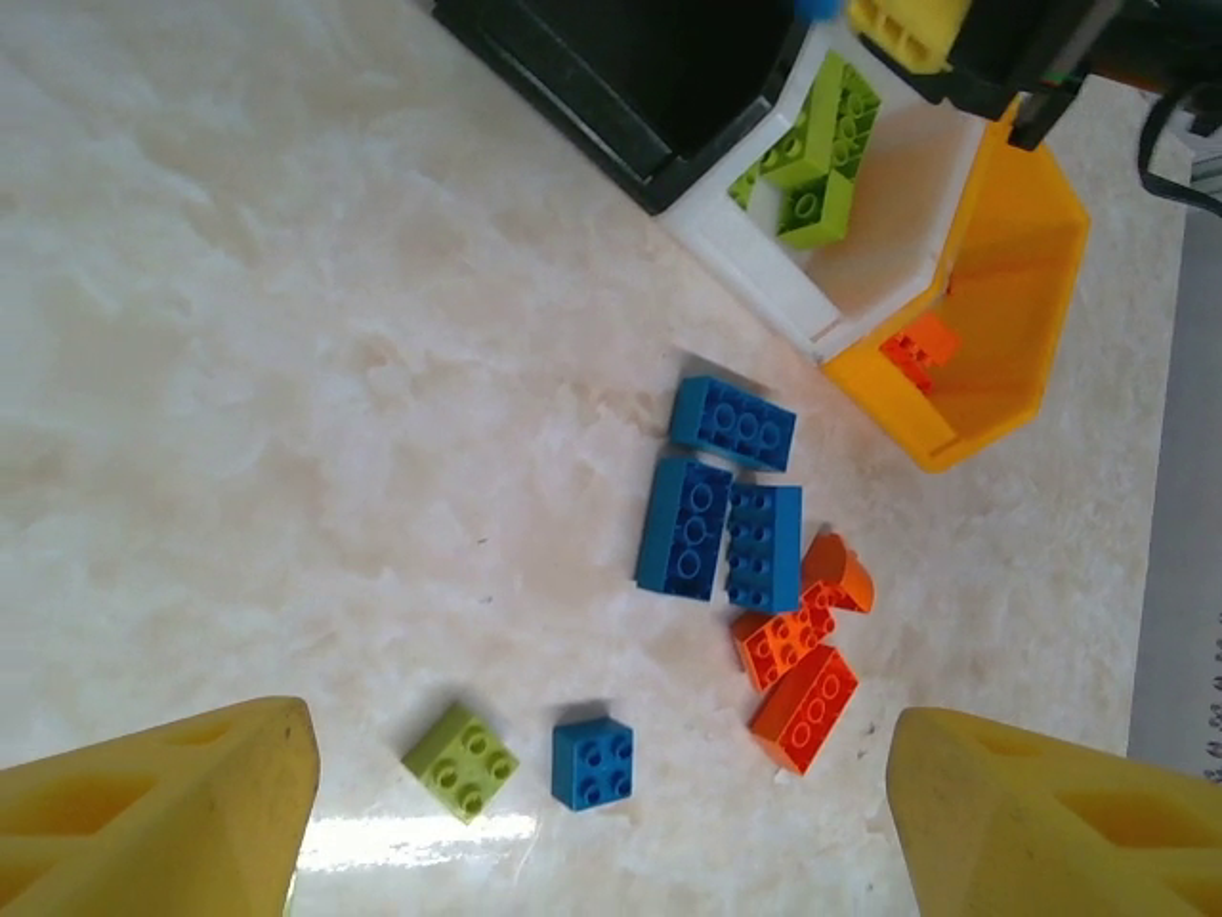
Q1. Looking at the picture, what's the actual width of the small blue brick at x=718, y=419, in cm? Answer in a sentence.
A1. The width of the small blue brick at x=718, y=419 is 3.3 cm.

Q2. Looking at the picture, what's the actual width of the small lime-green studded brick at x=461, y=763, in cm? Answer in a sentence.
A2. The width of the small lime-green studded brick at x=461, y=763 is 3.6 cm.

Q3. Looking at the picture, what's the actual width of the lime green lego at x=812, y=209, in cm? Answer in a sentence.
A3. The width of the lime green lego at x=812, y=209 is 3.5 cm.

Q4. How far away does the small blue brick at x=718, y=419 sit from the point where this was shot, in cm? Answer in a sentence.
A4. The distance between the lens and the small blue brick at x=718, y=419 is 37.1 cm.

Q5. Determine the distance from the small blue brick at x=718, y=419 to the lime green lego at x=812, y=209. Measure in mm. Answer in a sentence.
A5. A string stretched from the small blue brick at x=718, y=419 to the lime green lego at x=812, y=209 would measure 125 mm.

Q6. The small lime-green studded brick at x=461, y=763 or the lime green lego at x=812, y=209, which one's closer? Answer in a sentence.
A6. Comparing the lime green lego at x=812, y=209 and the small lime-green studded brick at x=461, y=763, the smaller distance from the camera belongs to the small lime-green studded brick.

